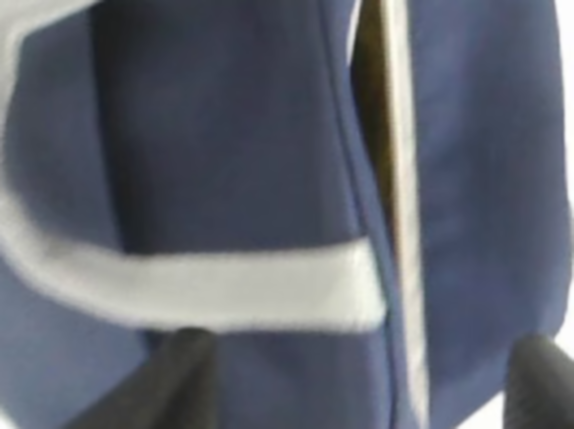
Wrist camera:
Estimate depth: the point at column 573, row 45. 60.6 centimetres or so.
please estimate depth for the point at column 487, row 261 It's roughly 24.6 centimetres from the lens.
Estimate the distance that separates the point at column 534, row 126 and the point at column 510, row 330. About 6.6 centimetres apart.
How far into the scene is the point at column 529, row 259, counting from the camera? I'd say 24.8 centimetres.
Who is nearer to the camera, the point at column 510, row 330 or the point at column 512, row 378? The point at column 512, row 378 is nearer the lens.
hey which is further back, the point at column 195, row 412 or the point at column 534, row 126 The point at column 534, row 126, it's more distant.
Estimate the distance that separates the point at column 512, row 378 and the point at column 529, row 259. Roughly 14.3 centimetres.
